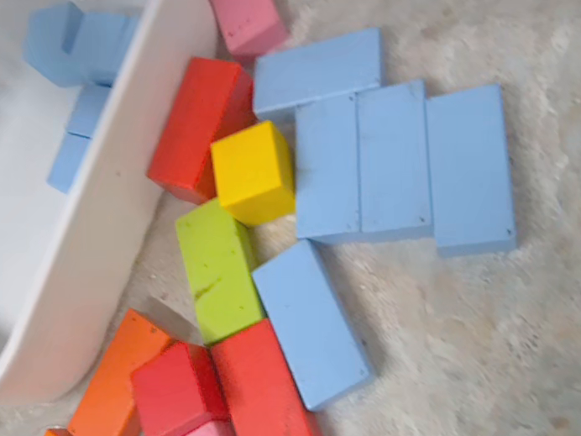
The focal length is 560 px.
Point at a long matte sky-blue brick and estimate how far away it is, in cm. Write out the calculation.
Position in the image: (471, 176)
Opposite edges: (460, 91), (477, 253)
Size in pixels = √((477 − 460)² + (253 − 91)²) = 163 px
Real size ≈ 6.4 cm
Distance = focal length × real size / size in pixels = 560 × 6.4 / 163 = 22.0 cm
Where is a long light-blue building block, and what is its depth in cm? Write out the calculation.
Position in the image: (331, 67)
Opposite edges: (253, 92), (382, 59)
Size in pixels = √((382 − 253)² + (92 − 59)²) = 133 px
Real size ≈ 6.2 cm
Distance = focal length × real size / size in pixels = 560 × 6.2 / 133 = 26.1 cm
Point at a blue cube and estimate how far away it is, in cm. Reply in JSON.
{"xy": [56, 22], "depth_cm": 31.8}
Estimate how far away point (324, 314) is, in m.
0.232
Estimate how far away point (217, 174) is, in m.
0.255
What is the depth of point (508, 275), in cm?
22.1
